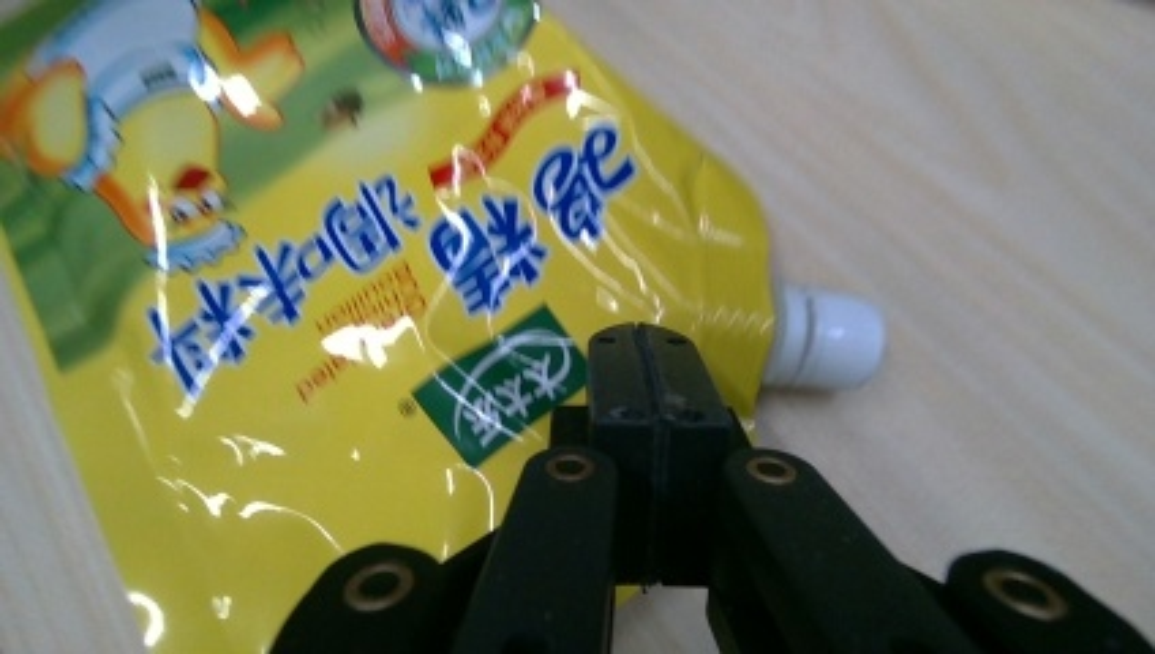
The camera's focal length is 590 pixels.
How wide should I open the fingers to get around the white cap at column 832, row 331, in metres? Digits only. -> 0.020
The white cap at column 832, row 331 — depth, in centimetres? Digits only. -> 11.5
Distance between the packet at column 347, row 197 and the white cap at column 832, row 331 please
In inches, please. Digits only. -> 4.0
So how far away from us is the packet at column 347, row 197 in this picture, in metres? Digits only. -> 0.124
